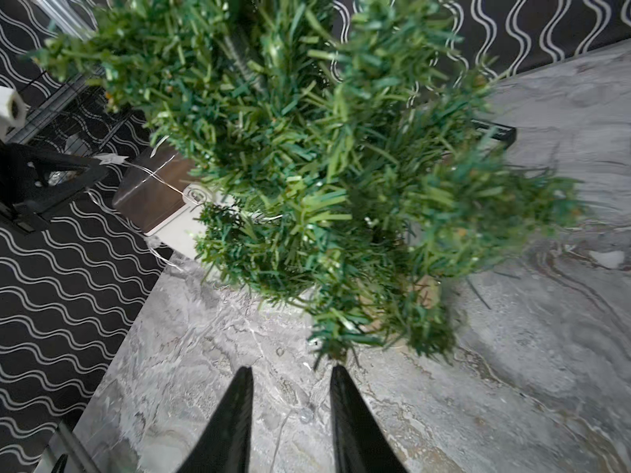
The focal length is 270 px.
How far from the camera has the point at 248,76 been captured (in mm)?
131

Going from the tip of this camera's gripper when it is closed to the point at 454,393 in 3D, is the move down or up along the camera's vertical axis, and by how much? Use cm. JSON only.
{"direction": "down", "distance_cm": 9.5}

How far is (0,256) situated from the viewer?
480mm

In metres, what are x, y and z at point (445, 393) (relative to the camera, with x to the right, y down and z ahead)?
(0.128, 0.145, 0.276)

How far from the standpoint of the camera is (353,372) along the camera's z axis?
0.328 metres

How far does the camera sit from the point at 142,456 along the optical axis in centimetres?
40.8

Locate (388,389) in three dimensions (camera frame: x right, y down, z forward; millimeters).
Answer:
(79, 157, 301)

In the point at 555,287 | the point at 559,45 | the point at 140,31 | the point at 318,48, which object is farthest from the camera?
the point at 559,45

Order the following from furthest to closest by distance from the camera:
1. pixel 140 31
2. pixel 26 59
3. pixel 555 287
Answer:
pixel 26 59
pixel 555 287
pixel 140 31

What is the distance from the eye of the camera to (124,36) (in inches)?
4.23

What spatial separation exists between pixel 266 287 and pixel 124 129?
0.781 m

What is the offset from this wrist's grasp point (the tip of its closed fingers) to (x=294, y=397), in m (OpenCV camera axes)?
(-0.023, 0.145, 0.249)

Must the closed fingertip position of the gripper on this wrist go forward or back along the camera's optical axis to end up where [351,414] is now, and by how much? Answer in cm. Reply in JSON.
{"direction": "back", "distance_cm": 2.4}

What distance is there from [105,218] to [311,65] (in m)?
0.736

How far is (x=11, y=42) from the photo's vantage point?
50.1cm

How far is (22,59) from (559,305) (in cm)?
98.9

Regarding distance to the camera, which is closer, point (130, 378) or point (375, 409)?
point (375, 409)

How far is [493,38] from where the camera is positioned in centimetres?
45.1

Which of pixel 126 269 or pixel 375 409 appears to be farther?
pixel 126 269

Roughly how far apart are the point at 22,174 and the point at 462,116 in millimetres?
404

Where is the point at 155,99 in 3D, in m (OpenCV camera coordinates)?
(-0.074, -0.058, 0.115)

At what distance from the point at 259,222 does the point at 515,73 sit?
55.5 centimetres

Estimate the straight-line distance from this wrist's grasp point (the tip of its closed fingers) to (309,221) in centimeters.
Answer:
6.0

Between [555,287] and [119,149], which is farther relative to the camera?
[119,149]

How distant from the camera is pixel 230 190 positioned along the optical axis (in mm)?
126

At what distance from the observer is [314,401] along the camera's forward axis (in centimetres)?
33.0

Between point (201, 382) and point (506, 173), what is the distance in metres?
0.485
